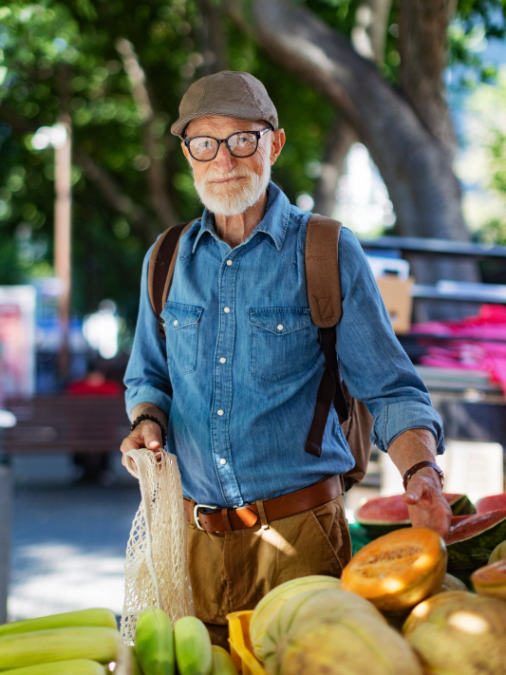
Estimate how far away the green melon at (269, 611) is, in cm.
172.0
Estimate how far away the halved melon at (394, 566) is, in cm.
162.6
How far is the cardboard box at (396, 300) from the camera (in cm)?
492.2
